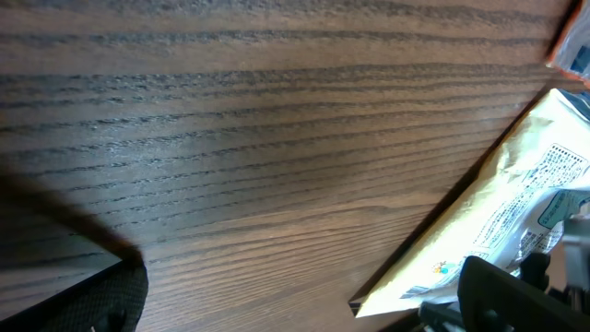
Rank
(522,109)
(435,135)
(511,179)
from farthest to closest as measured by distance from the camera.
(511,179) → (522,109) → (435,135)

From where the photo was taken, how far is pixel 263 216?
11.5 cm

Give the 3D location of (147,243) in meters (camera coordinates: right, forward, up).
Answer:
(-0.047, 0.094, -0.024)

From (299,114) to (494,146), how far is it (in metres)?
0.153

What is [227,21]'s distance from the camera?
0.062 metres

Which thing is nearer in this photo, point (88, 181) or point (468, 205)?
point (88, 181)

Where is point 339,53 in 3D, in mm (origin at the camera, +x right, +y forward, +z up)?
(12, 81, 31)

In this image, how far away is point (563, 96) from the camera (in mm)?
168

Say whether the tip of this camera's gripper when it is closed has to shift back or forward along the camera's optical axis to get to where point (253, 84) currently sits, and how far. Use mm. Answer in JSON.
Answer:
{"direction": "back", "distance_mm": 21}

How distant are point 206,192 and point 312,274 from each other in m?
0.110

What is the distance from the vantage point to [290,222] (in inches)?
5.02

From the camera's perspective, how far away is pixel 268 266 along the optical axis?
5.69 inches

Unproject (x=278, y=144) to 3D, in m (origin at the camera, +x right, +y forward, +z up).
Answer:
(-0.006, 0.093, 0.007)

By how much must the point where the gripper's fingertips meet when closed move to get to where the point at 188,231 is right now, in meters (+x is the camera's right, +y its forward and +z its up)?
(-0.035, 0.004, 0.012)

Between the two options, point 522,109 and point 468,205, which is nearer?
point 522,109

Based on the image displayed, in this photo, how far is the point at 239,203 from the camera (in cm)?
10.2

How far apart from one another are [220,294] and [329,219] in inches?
2.44

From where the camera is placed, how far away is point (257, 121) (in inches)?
3.27

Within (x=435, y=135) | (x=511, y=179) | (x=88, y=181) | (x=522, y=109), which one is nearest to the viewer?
(x=88, y=181)

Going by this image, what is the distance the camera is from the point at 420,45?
0.094 meters

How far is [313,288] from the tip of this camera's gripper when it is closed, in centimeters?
11.1

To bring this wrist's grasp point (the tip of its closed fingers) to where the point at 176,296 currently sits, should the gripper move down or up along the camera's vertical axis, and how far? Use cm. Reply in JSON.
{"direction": "down", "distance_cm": 2.0}

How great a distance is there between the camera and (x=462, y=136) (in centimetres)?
15.1

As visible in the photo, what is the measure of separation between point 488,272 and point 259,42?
8.3 centimetres

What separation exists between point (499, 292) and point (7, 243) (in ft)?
0.394
